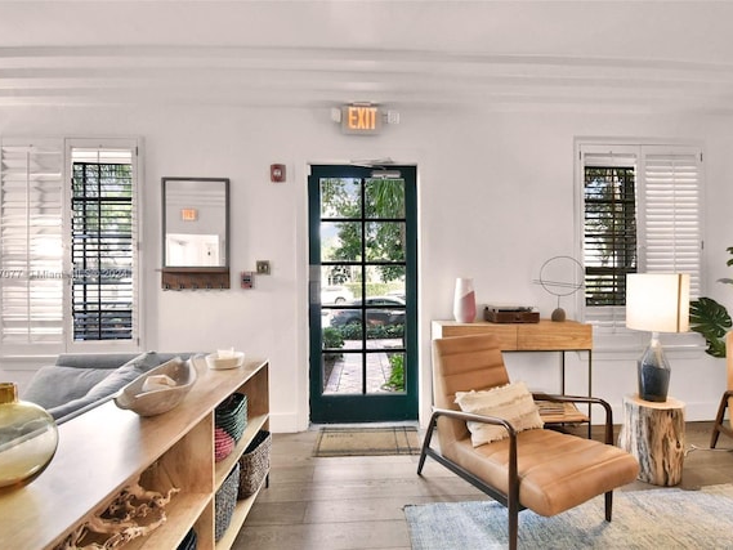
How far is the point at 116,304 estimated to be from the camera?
318cm

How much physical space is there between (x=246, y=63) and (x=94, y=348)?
100 inches

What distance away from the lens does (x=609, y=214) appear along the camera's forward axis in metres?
3.33

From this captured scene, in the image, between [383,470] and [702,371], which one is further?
[702,371]

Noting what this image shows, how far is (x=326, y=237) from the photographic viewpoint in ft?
10.9

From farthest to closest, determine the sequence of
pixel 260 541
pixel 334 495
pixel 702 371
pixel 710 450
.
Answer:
1. pixel 702 371
2. pixel 710 450
3. pixel 334 495
4. pixel 260 541

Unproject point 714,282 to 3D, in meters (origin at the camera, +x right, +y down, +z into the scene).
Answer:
(3.12, 0.07, 3.35)

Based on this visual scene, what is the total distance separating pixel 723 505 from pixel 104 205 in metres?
4.65

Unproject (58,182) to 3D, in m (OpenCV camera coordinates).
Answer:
(-2.51, -0.76, 3.17)

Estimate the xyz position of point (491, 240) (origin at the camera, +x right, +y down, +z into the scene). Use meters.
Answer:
(1.09, -0.30, 3.29)

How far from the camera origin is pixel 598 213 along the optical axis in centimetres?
333

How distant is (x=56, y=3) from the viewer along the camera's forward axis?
7.24 ft

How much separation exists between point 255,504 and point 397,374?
5.09 feet

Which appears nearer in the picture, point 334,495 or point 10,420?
point 10,420

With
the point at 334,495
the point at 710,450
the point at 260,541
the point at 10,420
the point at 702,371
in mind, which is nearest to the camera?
the point at 10,420

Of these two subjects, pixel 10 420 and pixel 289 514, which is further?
pixel 289 514

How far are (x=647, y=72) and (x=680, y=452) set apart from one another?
2646 millimetres

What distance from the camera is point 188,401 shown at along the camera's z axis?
1.49 metres

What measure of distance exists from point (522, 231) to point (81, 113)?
384 cm

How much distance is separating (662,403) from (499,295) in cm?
133

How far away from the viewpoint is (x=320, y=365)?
335 centimetres

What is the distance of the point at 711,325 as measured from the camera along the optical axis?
3.07 m

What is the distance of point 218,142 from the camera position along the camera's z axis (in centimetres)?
323
